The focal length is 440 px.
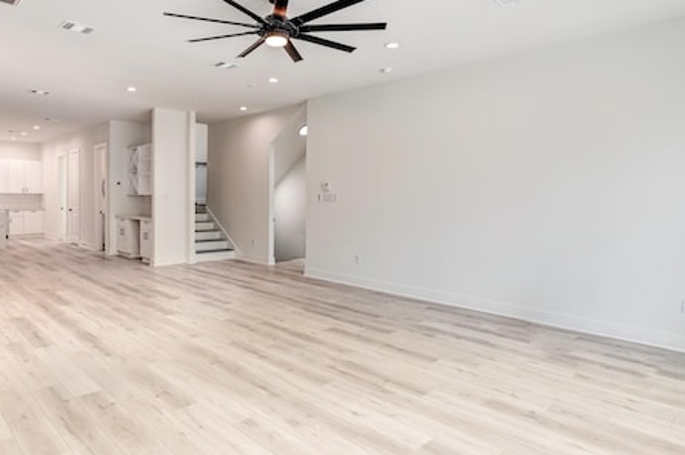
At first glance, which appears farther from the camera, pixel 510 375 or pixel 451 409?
pixel 510 375

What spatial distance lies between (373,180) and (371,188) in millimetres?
115

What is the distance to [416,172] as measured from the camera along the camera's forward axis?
19.6 feet

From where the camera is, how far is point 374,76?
586cm

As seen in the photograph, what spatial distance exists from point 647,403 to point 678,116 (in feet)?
8.55

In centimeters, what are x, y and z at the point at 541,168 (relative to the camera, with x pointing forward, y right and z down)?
(501, 213, -66)

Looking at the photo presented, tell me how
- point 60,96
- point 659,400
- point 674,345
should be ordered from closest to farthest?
point 659,400
point 674,345
point 60,96

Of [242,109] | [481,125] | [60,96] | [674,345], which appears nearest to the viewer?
[674,345]

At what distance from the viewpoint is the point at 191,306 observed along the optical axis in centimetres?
510

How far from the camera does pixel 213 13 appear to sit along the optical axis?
3599mm

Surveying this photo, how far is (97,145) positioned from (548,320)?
9.31 m

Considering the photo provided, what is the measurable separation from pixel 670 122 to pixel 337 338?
11.9ft

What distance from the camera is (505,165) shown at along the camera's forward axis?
5.26 meters

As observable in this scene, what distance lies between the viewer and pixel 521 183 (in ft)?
16.9

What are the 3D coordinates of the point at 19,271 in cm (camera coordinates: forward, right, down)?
(693, -546, 75)

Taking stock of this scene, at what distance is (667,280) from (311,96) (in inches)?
200

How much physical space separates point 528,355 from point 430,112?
10.4 feet

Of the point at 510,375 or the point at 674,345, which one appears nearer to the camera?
the point at 510,375

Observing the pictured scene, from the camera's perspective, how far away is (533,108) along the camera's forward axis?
5025mm

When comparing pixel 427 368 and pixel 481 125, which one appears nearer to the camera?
pixel 427 368

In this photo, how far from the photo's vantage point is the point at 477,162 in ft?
17.9

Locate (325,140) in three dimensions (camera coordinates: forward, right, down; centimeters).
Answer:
(704, -30, -142)

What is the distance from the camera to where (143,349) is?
3.65 metres
